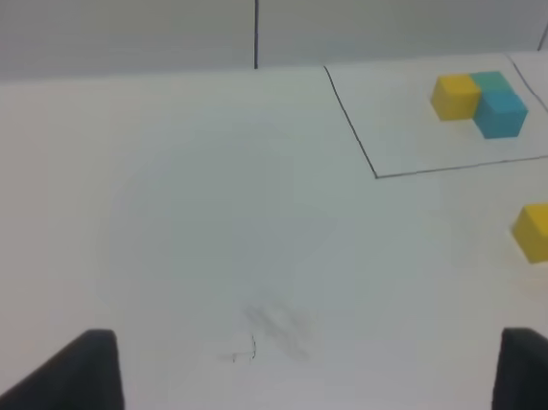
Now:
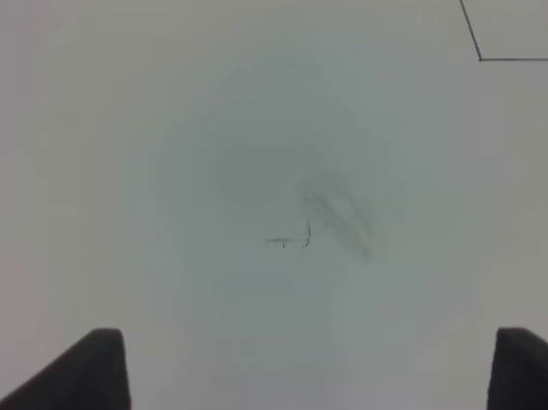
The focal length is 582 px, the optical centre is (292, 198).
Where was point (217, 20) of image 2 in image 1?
[151, 167]
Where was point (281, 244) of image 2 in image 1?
[230, 359]
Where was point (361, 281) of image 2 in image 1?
[303, 381]
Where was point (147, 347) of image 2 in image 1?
out of view
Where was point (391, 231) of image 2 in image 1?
[323, 332]
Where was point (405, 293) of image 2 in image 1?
[342, 386]
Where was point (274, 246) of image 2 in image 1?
[224, 362]
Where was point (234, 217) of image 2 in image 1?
[186, 341]
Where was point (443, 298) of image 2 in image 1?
[374, 385]
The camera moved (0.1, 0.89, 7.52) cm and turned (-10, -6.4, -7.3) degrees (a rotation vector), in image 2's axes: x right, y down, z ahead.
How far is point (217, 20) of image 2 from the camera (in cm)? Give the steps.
Match in image 1: (151, 167)
Lens distortion: small
Corrected for the turn = (151, 167) rotated by (10, 6.4, 7.3) degrees = (227, 51)
Disparity in y = 51 - 20 = 31 px
Pixels from centre = 51 - 198 = -147 px
Depth = (focal length * move down - pixels from centre * move ahead) / disparity = (582 * 0.89 - (-147) * 7.52) / 31 = (517.98 - (-1105.44)) / 31 = 1623.42 / 31 = 52.4 cm
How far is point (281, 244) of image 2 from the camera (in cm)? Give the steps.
Match in image 1: (230, 359)
Lens distortion: small
Corrected for the turn = (230, 359) rotated by (10, 6.4, 7.3) degrees = (283, 248)
Disparity in y = 248 - 244 = 4 px, too small to triangulate
Depth by eye: about 40.0 cm
